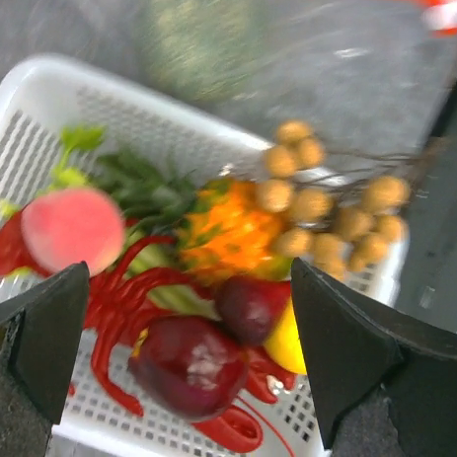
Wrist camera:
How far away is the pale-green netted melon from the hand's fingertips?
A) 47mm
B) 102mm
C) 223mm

C

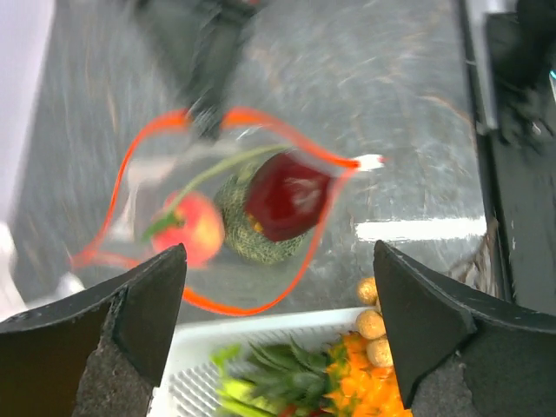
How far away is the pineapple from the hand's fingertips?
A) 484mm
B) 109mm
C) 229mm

C

